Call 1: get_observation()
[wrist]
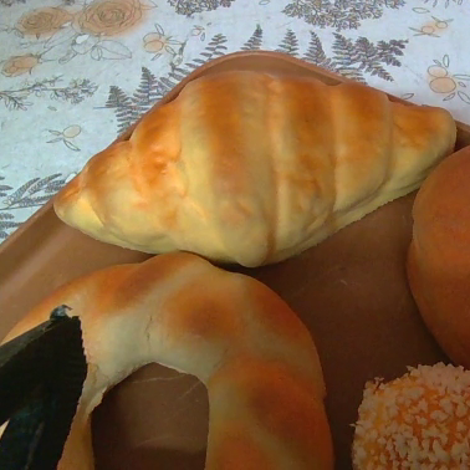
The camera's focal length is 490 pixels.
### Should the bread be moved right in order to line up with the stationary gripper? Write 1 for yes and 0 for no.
1

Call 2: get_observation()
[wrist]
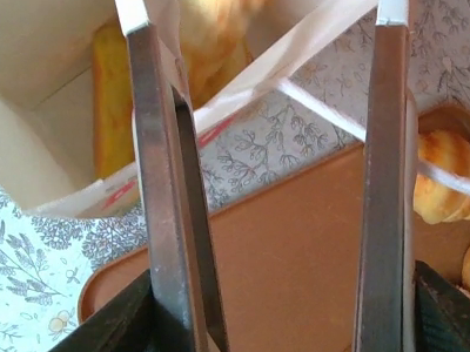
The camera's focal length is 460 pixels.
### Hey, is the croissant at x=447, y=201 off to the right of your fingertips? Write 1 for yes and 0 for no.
1

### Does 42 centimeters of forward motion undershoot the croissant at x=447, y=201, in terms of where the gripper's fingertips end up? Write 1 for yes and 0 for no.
0

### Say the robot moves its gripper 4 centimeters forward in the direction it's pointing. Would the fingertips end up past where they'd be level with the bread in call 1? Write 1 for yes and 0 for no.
0

